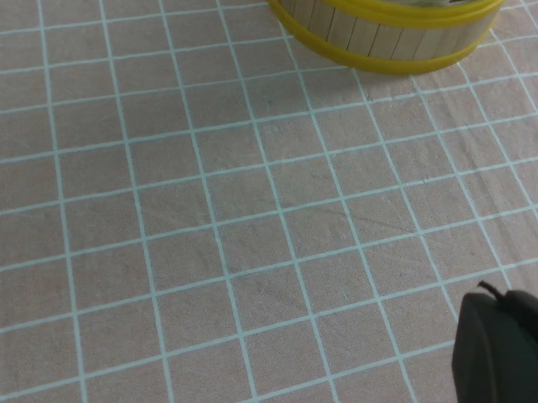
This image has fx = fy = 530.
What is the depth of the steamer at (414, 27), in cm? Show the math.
Real span ≈ 17.8 cm
Edge pixels: (285, 27), (491, 27)
Apparent span = 491 − 285 = 206 px
Depth = focal length × real span / apparent span = 530 × 17.8 / 206 = 45.8 cm
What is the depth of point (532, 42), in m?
0.514
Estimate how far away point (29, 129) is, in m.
0.384
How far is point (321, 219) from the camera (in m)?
0.387
